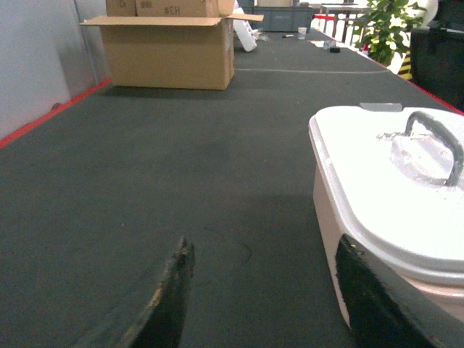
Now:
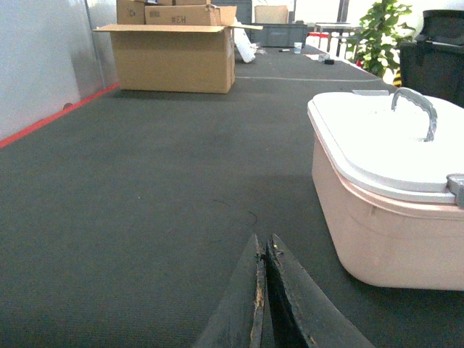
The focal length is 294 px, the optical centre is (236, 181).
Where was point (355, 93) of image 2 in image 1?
[363, 107]
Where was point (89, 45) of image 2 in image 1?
[78, 38]
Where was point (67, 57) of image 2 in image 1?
[53, 54]
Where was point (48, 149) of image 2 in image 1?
[30, 161]
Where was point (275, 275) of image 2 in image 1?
on the gripper
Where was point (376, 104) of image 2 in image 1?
[387, 125]
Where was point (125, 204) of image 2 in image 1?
[107, 234]
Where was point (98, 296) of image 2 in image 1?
out of view
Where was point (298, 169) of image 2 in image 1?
[298, 186]
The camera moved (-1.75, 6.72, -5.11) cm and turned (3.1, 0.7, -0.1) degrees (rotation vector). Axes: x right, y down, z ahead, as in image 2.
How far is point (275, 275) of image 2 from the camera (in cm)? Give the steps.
Match in image 1: it moves with the camera, so can't triangulate
Depth ~ 8.0 cm
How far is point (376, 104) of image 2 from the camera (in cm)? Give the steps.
Match in image 1: (387, 125)
Lens distortion: small
Corrected for the turn = (387, 125) rotated by (-3.1, -0.7, 0.1) degrees = (381, 142)
Shift in y = 142 - 104 = 38 px
Pixels from centre = 142 - 181 = -39 px
Depth = (focal length * move down - pixels from centre * move ahead) / shift = (294 * 6.72 - (-39) * (-5.11)) / 38 = (1975.68 - 199.29) / 38 = 1776.39 / 38 = 46.7 cm
